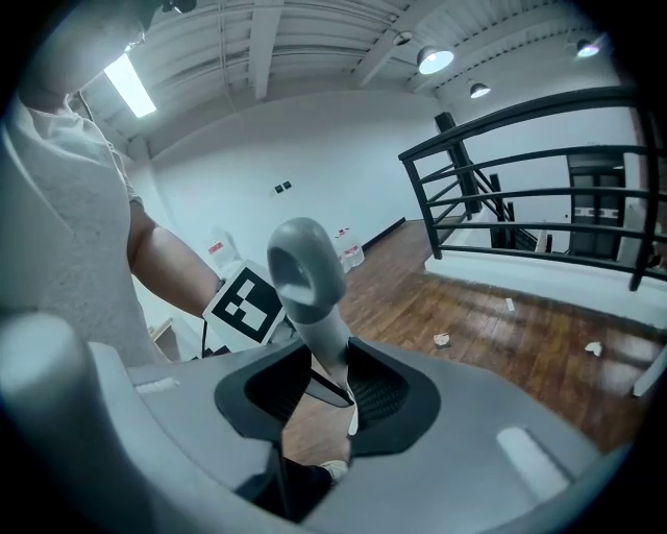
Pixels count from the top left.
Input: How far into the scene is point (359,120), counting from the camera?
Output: 2.156 metres
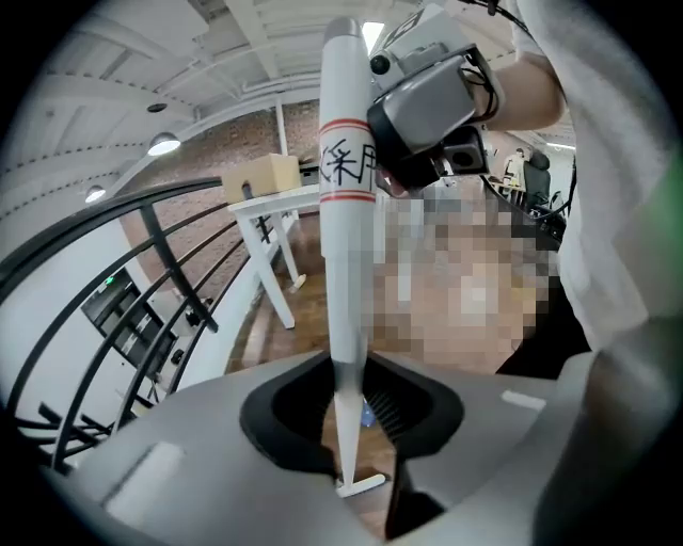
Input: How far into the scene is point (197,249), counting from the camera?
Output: 0.779 metres
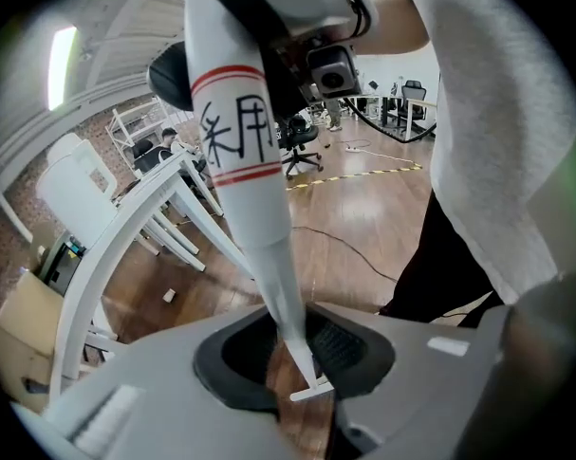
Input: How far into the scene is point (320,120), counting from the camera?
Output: 3.450 metres
